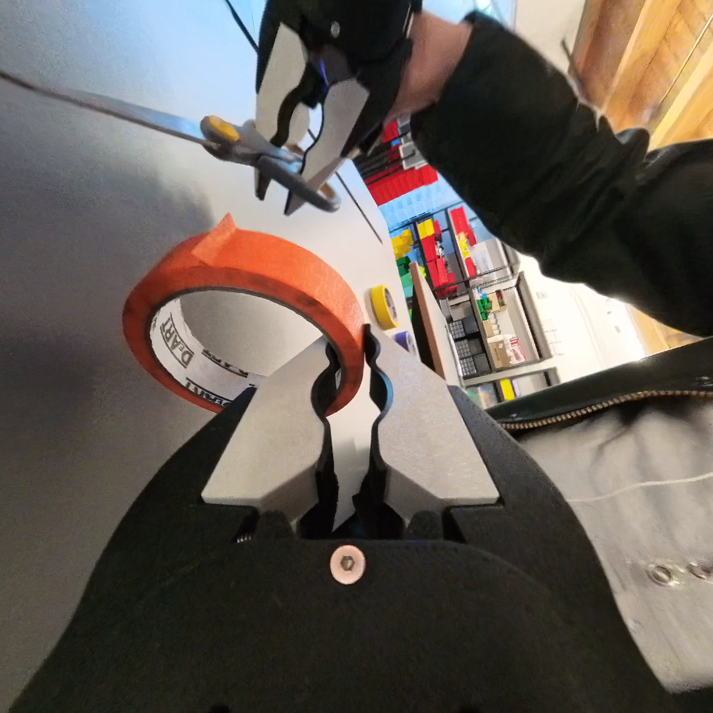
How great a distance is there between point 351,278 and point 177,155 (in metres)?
0.336

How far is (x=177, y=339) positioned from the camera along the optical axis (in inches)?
5.49

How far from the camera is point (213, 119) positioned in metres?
0.160

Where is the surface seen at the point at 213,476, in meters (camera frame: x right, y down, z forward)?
(-0.033, 0.028, 0.069)

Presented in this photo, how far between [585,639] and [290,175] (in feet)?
0.811

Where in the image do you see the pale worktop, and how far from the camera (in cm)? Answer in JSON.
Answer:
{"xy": [77, 270], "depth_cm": 13.8}

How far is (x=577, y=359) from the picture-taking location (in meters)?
4.061

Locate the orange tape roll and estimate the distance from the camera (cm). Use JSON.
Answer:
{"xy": [247, 277], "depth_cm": 9.3}

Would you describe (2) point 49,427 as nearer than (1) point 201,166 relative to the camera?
Yes

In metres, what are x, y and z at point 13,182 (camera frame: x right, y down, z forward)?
(-0.143, -0.072, 0.125)

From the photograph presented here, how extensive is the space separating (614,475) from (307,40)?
15.84 inches

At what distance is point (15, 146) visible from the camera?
0.129 meters

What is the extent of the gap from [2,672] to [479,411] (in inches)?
6.46

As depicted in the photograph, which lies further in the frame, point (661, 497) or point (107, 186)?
point (661, 497)

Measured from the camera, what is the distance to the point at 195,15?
0.286 meters

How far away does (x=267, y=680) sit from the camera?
0.128ft

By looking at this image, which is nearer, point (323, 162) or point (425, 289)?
point (323, 162)

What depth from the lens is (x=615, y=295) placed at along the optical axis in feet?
1.005

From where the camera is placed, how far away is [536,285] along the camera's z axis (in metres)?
4.468
